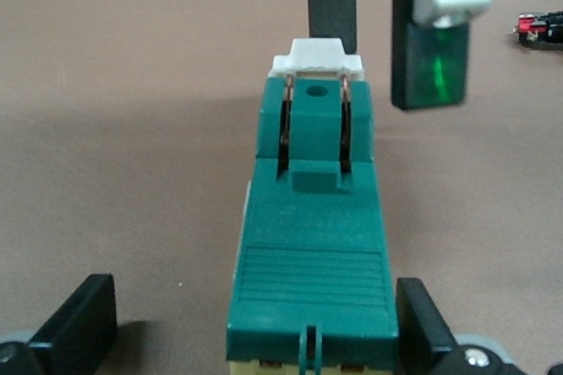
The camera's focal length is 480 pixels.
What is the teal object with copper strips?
It is an electrical knife switch.
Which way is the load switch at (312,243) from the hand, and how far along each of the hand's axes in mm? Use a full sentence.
The arm brings its fingertips to the load switch at (312,243) by translating the gripper 18 millimeters to the right, 30 millimeters up and 22 millimeters back.
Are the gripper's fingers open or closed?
The fingers are open, spread wide apart.
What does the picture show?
A teal electrical switch with a white end sits on a brown surface between two black gripper fingers, with a dark object showing a green glow near the top.
